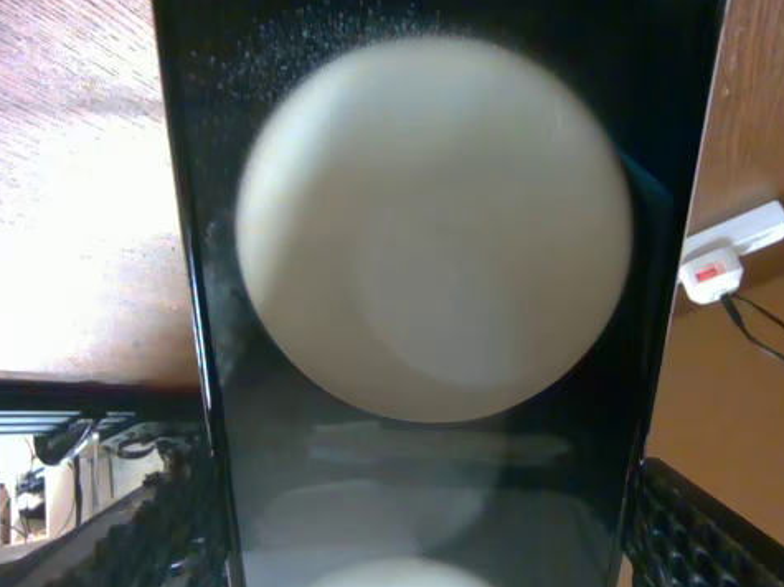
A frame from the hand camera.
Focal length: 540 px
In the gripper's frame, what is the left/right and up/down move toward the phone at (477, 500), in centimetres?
0.8 cm to the right, 0.1 cm down

